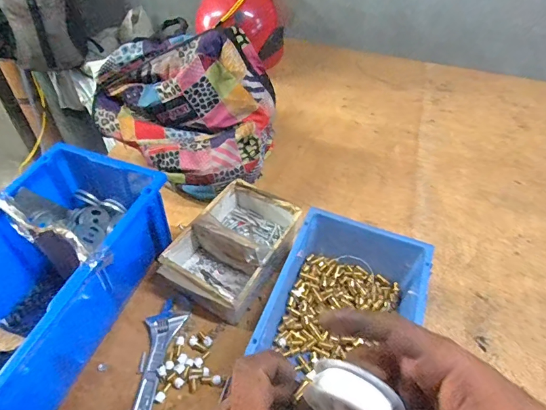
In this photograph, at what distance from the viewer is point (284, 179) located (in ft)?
2.868

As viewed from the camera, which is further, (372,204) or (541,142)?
(541,142)

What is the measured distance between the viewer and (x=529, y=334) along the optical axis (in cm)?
64.3

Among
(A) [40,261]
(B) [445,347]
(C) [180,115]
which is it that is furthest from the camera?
(C) [180,115]

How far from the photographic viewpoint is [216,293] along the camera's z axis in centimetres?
58.1

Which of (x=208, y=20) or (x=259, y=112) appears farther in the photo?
(x=208, y=20)

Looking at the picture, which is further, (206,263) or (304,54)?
(304,54)

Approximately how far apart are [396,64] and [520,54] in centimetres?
39.7

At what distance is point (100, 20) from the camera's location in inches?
52.97

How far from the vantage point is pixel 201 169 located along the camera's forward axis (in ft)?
2.334

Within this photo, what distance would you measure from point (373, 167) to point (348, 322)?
70.3cm

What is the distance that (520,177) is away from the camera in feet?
2.917

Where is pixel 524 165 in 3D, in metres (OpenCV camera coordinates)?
(0.592, -0.092, 0.923)

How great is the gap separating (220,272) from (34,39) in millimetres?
1017

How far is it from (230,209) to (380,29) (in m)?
0.871

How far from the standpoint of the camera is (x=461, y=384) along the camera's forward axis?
22.7 cm

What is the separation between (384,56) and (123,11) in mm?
909

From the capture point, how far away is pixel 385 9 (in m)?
1.201

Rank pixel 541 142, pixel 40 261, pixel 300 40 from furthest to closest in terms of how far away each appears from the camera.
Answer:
pixel 300 40 → pixel 541 142 → pixel 40 261

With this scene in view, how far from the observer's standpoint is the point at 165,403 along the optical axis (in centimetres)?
54.4

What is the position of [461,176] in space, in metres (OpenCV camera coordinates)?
(0.427, -0.065, 0.887)

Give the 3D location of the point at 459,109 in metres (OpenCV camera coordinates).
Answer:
(0.506, -0.259, 1.060)

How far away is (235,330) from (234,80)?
42.6cm
